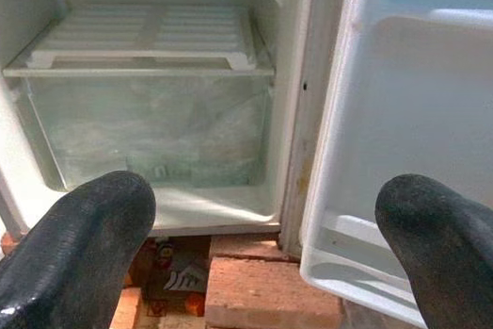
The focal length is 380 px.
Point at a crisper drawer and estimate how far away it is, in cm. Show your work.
Pixel: (182, 131)
Endpoints: (44, 133), (266, 131)
Span in pixels = √((266 − 44)² + (133 − 131)²) = 222 px
Physical span ≈ 35.5 cm
Depth = focal length × physical span / span in pixels = 380 × 35.5 / 222 = 60.8 cm
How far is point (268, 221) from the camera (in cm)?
64.6
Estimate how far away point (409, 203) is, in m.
0.088
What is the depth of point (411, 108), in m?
0.360
